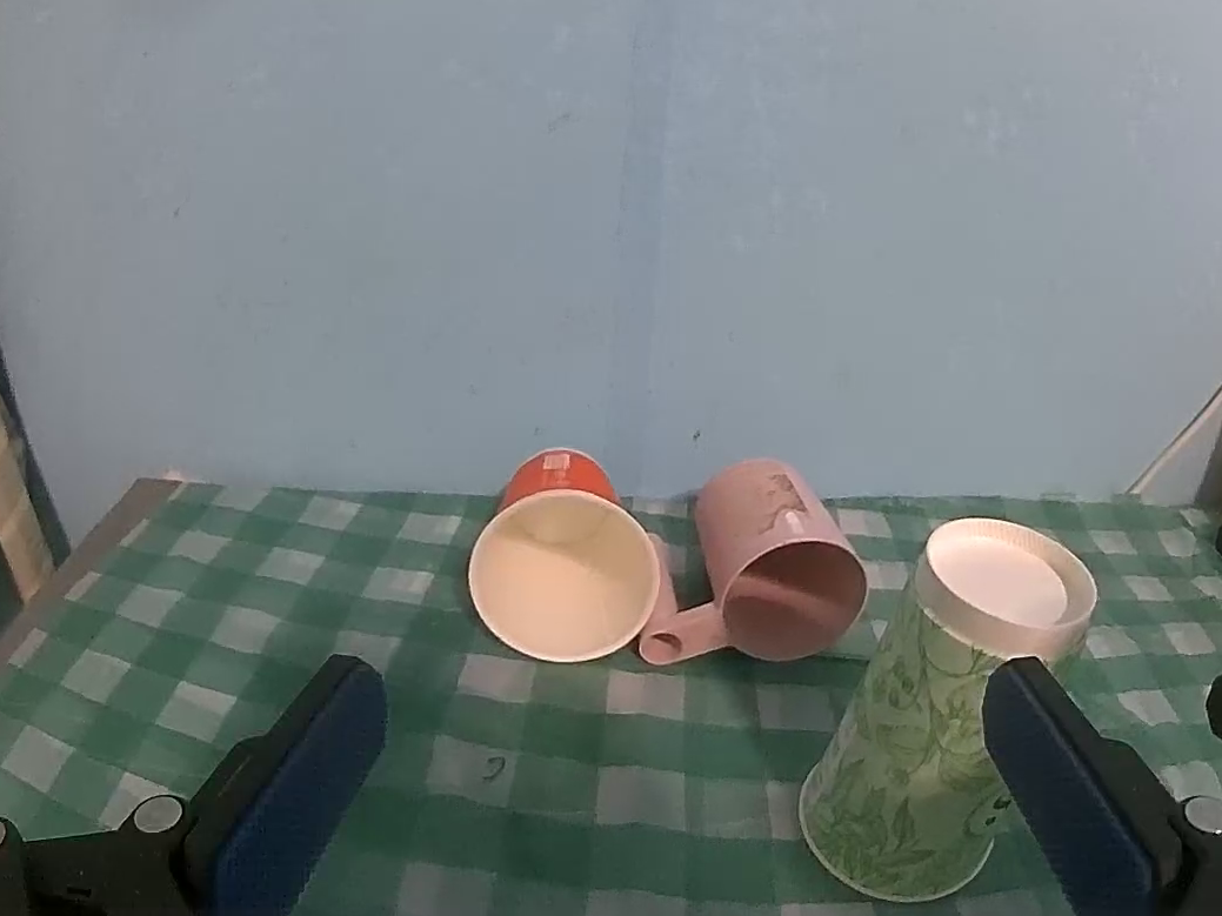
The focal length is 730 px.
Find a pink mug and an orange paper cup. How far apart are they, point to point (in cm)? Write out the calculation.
Pink mug: at (775, 581), depth ≈ 36.7 cm
Orange paper cup: at (563, 575), depth ≈ 37.1 cm
Gap across the image ≈ 11.0 cm
Depth gap = 37.1 − 36.7 = 0.4 cm
Total distance = √(gap across the image² + depth gap²) = √(11.0² + 0.4²) = 11.0 cm
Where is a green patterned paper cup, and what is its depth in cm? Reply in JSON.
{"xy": [922, 740], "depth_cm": 20.6}
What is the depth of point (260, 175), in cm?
36.5
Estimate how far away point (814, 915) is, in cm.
22.3
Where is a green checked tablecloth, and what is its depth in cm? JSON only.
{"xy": [569, 834], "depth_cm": 24.9}
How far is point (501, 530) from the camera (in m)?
0.32
